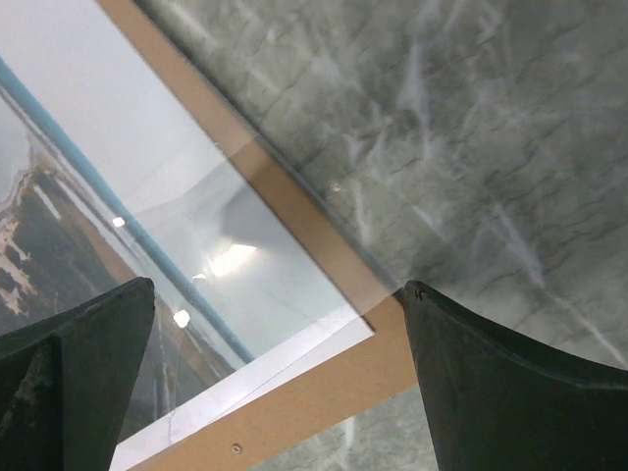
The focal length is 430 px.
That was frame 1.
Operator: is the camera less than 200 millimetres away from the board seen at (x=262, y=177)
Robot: Yep.
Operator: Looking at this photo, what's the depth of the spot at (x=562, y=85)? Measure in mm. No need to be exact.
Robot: 123 millimetres.
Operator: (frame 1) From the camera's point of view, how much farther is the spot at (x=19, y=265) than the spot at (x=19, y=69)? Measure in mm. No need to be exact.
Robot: 43 millimetres.
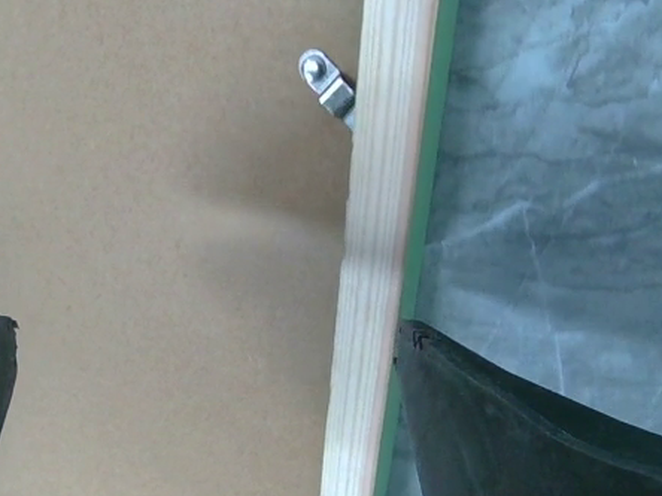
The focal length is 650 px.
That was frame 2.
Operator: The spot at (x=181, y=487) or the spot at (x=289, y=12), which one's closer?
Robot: The spot at (x=289, y=12).
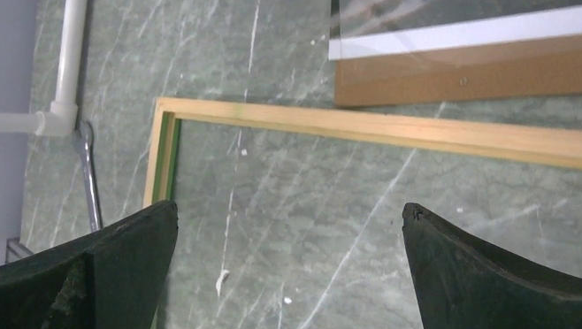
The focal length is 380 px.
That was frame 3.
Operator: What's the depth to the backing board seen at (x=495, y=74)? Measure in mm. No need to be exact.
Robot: 239 millimetres.
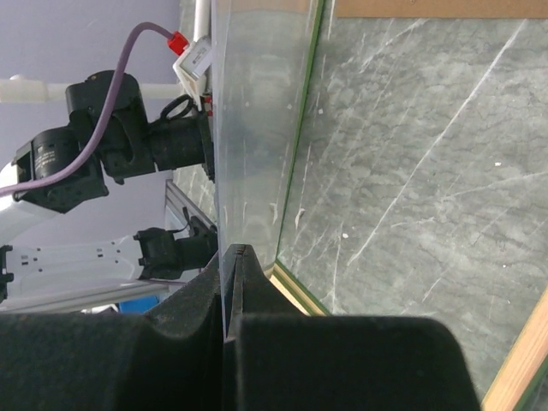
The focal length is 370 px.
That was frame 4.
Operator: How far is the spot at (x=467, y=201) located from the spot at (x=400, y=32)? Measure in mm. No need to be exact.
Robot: 158 millimetres.
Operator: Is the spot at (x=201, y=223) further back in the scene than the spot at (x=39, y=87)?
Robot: Yep.
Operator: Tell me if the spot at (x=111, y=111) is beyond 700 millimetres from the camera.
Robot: Nope.
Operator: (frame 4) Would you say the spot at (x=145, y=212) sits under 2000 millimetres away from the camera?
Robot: Yep.
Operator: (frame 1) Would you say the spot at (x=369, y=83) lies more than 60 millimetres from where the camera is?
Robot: Yep.
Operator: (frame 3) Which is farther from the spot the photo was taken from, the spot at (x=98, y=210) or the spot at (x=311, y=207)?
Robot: The spot at (x=98, y=210).
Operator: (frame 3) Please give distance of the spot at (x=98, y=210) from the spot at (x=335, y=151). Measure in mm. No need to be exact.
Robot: 381 millimetres.
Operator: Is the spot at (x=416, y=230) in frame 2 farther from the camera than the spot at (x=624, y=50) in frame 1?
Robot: Yep.
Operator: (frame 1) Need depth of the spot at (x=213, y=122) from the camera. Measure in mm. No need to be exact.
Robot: 155 millimetres.
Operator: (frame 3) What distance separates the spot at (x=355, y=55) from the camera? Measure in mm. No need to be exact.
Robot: 297 millimetres.
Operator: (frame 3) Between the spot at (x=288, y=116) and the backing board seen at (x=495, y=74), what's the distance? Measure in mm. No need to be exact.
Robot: 155 millimetres.
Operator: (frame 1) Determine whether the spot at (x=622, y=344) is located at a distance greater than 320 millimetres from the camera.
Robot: Nope.
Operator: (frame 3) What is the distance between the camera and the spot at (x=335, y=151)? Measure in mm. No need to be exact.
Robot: 315 millimetres.
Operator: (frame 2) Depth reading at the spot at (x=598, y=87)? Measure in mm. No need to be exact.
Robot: 144 millimetres.
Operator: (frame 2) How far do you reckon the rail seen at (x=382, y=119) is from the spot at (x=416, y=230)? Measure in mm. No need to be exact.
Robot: 29 millimetres.
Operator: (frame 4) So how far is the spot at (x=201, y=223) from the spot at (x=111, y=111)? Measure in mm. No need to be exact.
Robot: 420 millimetres.
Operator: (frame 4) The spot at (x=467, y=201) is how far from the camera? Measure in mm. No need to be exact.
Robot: 295 millimetres.
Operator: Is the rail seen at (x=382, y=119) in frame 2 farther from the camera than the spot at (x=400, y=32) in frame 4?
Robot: Nope.
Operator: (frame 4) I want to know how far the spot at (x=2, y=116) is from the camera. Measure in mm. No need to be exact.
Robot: 702 millimetres.
